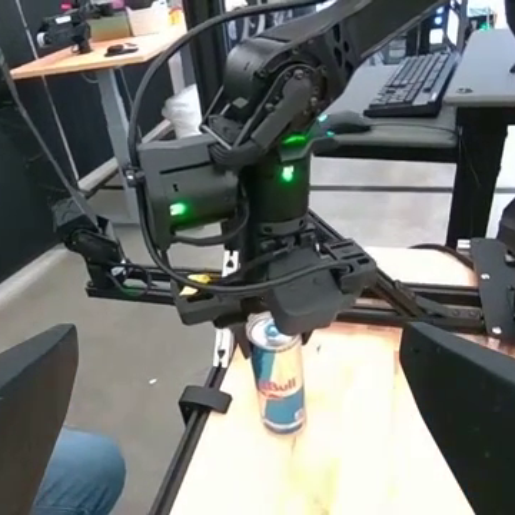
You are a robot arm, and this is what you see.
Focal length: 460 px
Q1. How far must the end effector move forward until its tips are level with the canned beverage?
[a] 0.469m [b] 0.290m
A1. [b] 0.290m

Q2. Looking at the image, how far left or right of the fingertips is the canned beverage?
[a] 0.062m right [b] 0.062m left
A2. [a] 0.062m right

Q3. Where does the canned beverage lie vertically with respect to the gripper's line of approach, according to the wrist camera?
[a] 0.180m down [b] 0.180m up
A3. [a] 0.180m down

